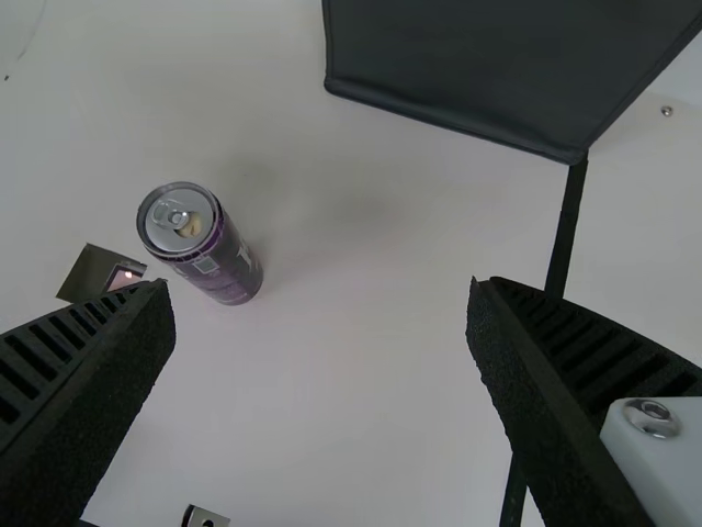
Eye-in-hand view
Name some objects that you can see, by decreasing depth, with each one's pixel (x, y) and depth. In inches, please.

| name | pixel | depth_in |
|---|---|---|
| black fabric sheet | [546, 78] | 15.2 |
| black strap | [516, 490] | 14.8 |
| purple soda can | [183, 225] | 11.1 |

